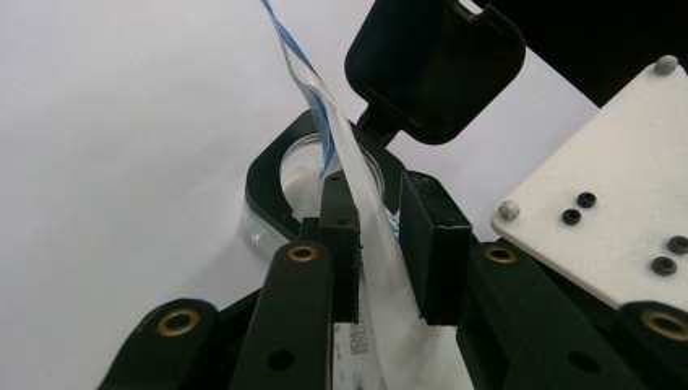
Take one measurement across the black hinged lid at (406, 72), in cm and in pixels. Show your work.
Actual size ≈ 8.5 cm
Edge pixels: (346, 72), (516, 72)
Size in the image = 516 - 346 = 170 px
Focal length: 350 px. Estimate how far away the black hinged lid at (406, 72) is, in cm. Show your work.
Distance = focal length * actual size / size in the image = 350 * 8.5 / 170 = 17.5 cm
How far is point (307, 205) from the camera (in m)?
0.18
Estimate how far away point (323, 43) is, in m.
0.33
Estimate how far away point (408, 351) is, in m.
0.09
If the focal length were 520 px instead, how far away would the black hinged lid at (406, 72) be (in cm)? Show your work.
Distance = focal length * actual size / size in the image = 520 * 8.5 / 170 = 26.0 cm
